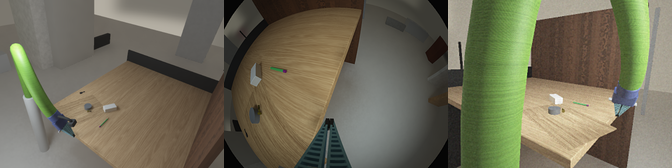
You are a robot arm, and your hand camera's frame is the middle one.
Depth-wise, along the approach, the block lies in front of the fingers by 61 mm.
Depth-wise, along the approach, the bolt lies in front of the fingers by 10 mm.
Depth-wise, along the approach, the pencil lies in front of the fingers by 81 mm.
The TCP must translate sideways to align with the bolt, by 214 mm to the left.
